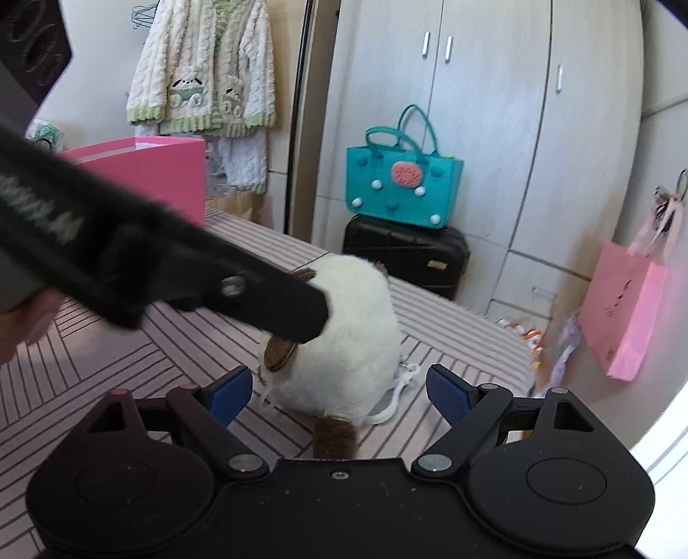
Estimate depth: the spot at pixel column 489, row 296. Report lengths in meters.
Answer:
1.021 meters
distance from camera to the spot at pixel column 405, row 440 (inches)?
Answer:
6.3 inches
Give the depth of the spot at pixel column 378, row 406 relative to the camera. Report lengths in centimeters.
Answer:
17.7 centimeters
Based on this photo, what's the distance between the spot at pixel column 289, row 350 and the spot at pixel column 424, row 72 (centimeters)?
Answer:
100.4 centimeters
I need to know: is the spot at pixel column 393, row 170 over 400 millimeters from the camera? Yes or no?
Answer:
yes
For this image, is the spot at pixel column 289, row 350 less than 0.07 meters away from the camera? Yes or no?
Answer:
no
